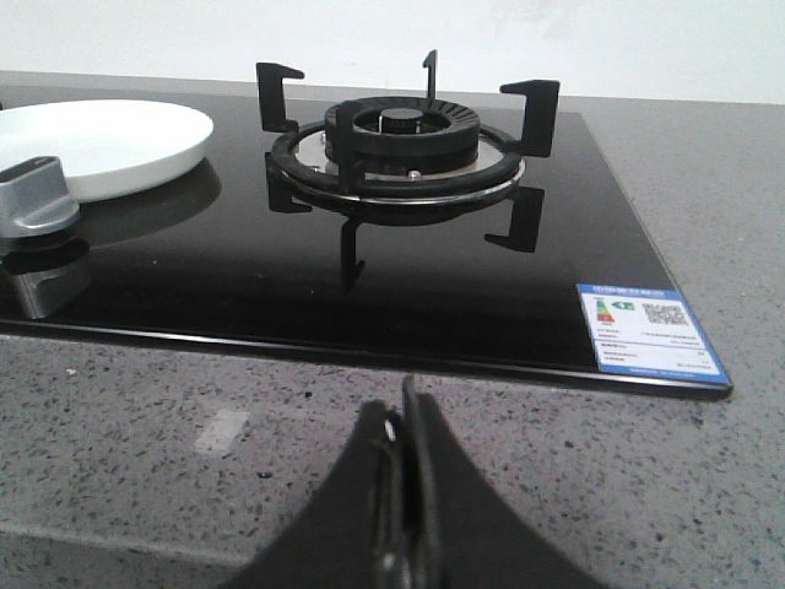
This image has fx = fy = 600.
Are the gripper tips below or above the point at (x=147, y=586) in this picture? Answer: above
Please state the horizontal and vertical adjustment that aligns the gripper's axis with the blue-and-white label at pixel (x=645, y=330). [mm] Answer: 103 to the right; 37 down
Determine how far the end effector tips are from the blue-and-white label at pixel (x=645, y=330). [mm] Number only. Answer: 171
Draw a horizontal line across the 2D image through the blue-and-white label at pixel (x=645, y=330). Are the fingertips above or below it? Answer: below
